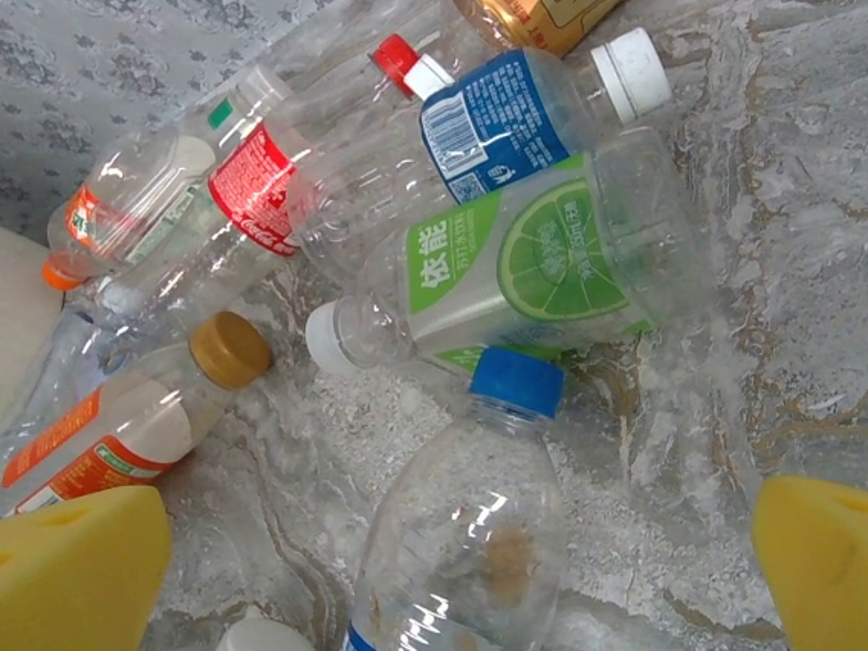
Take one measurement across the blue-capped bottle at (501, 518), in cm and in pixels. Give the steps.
Real span: about 6.1 cm
Edges: (389, 491), (564, 534)
Apparent span = sqrt((564 - 389)^2 + (534 - 491)^2) = 180 px
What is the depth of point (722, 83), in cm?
24.1
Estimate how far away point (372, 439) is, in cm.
27.2
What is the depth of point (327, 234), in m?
0.25
